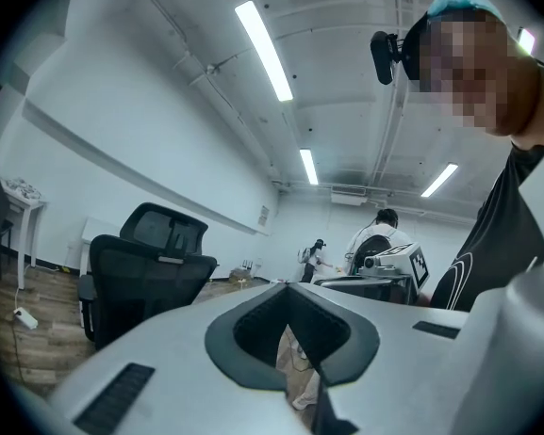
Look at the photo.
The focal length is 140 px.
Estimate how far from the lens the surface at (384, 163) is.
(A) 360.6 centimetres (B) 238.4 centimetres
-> (B)
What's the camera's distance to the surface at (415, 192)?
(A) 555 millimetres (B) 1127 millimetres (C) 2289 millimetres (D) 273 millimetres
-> (C)
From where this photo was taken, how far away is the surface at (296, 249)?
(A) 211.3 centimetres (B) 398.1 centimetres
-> (B)
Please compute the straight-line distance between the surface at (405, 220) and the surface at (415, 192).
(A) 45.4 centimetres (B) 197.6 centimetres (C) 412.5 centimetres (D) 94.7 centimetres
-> (D)
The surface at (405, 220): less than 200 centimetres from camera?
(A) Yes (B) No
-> (B)
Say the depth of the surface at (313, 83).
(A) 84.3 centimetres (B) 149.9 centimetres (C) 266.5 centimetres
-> (B)
